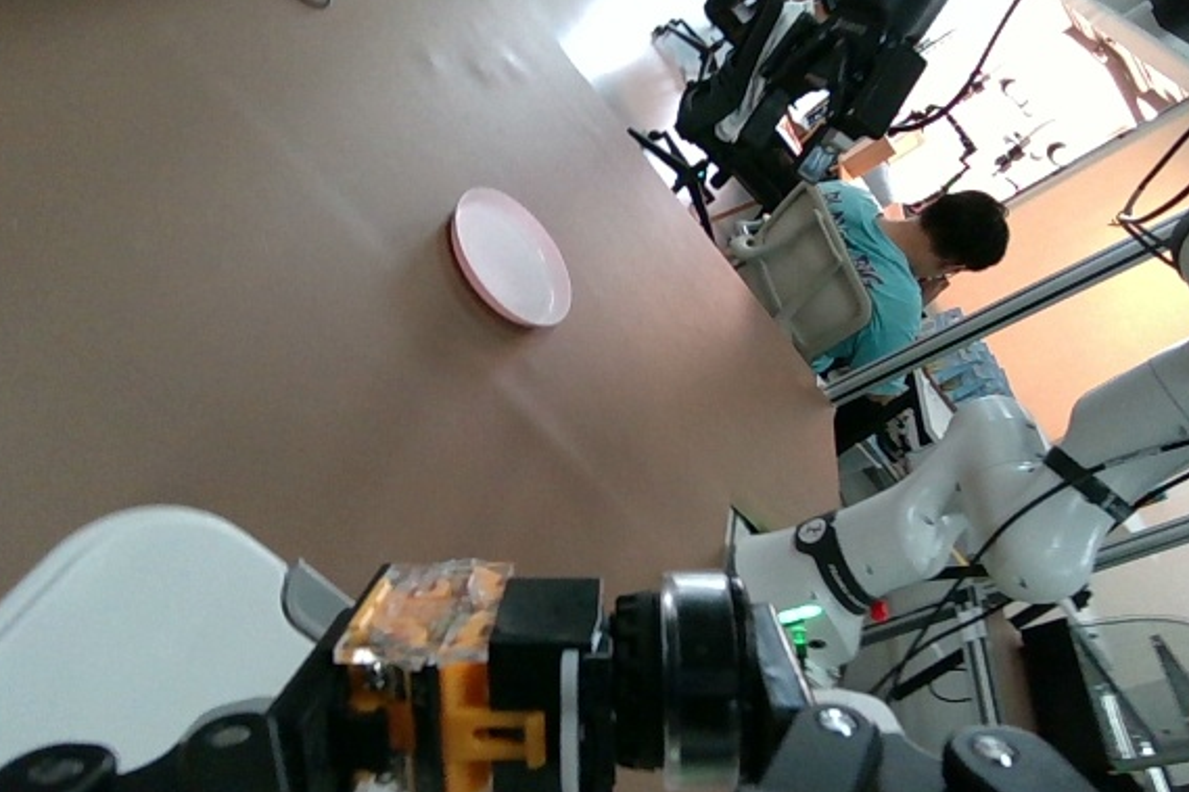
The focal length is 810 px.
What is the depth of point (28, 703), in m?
0.304
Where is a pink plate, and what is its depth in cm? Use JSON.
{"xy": [510, 255], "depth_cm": 100.4}
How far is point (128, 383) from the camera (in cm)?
55.6
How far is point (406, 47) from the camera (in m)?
1.068
